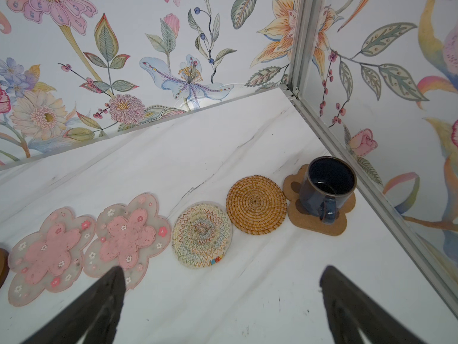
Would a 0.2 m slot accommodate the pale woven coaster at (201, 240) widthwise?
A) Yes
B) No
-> A
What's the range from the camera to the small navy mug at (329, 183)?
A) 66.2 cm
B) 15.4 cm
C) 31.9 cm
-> C
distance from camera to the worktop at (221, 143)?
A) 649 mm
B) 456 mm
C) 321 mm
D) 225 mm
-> B
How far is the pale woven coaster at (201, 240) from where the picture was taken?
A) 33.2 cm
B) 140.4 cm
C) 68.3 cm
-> A
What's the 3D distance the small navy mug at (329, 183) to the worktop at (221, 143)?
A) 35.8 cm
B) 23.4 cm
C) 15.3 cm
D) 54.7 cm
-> B
